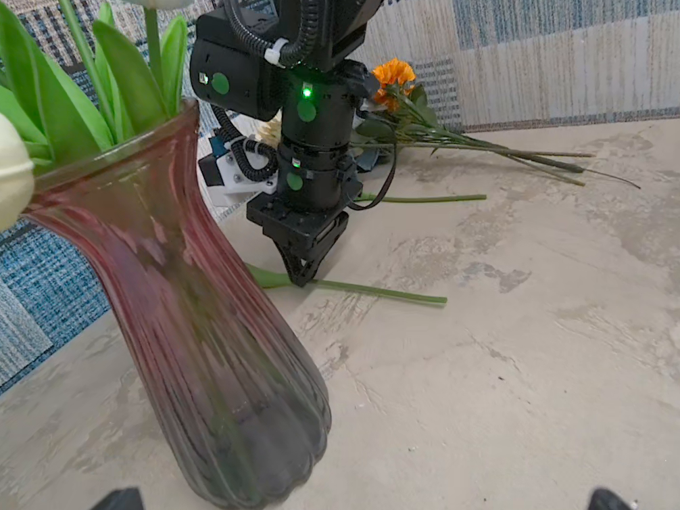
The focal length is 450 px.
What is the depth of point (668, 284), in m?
0.333
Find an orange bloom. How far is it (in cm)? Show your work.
Location: (395, 72)
Opposite edges: (375, 100), (407, 63)
Span in the image = sqrt((407 - 375)^2 + (100 - 63)^2) = 49 px
Actual span: about 6.8 cm
Depth = focal length * actual span / span in the image = 450 * 6.8 / 49 = 62.4 cm
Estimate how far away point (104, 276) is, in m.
0.218
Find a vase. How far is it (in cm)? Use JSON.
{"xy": [224, 364], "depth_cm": 24.3}
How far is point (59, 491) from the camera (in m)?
0.346
